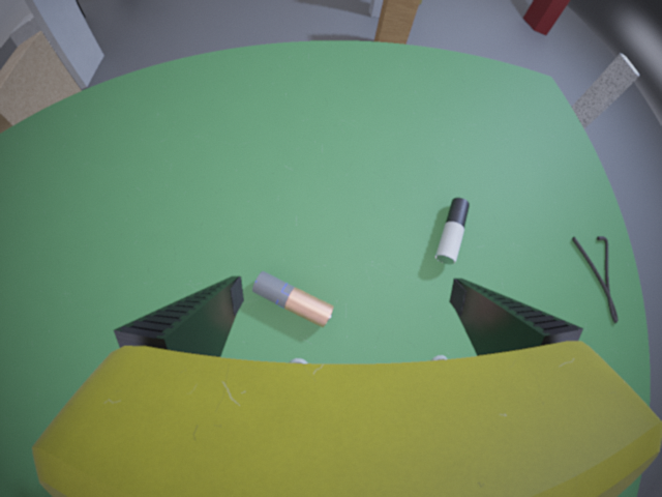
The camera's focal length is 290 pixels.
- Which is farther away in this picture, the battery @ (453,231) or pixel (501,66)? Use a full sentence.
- Of the battery @ (453,231) and pixel (501,66), the camera is farther from pixel (501,66).
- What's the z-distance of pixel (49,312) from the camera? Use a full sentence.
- The range from the camera to pixel (49,312) is 22.7 cm.
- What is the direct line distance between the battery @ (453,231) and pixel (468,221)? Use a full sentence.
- Taking depth into account, the battery @ (453,231) and pixel (468,221) are 4.4 cm apart.
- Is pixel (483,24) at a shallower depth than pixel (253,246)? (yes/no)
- No.
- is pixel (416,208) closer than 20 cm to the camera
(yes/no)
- No.
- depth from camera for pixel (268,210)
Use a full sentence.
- From the viewpoint of this photo, pixel (268,210) is 28.4 cm away.
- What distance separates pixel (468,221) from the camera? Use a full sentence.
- The image puts pixel (468,221) at a depth of 29.9 cm.
